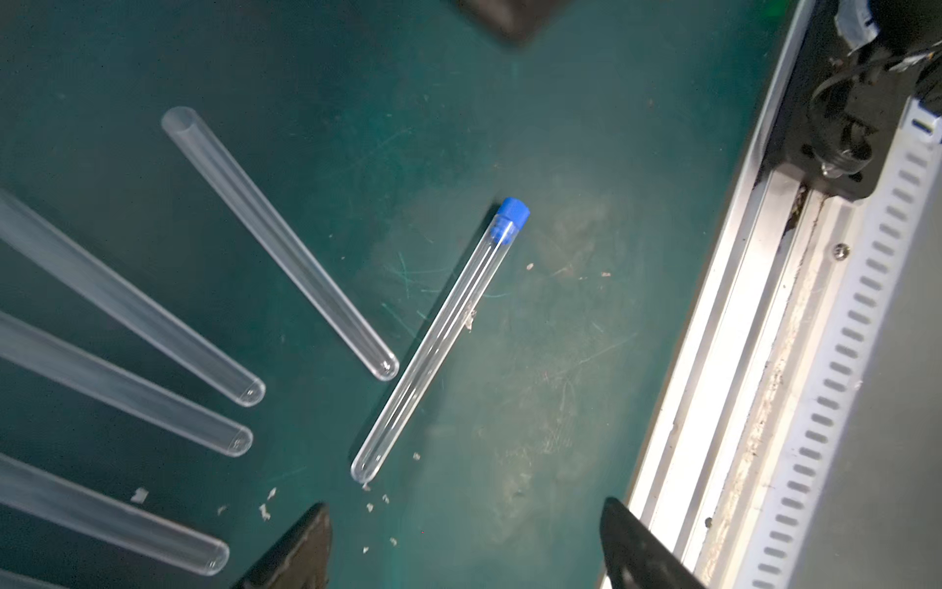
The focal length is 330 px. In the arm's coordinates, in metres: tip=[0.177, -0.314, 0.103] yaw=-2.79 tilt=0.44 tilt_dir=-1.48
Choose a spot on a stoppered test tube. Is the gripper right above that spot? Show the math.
Stoppered test tube: at (511, 215)
Going straight down, the gripper lands at: (447, 397)
Error right in the image ~ 0.035 m
Error up in the image ~ 0.094 m
Image right, in the arm's axes = (cos(yaw), sin(yaw)) = (cos(-2.79), sin(-2.79)) = (-0.939, -0.344)
Image up, in the arm's axes = (-sin(yaw), cos(yaw)) = (0.344, -0.939)
Move = error right * image right + error up * image up = 0.035 * (-0.939, -0.344) + 0.094 * (0.344, -0.939) = (-0.001, -0.100) m
Target = tip + move = (0.177, -0.314) + (-0.001, -0.100) = (0.176, -0.414) m
Distance to move = sqrt((-0.001)**2 + (-0.100)**2) = 0.100 m
Lined up (within 0.02 m)? 0.100 >= 0.02, so no
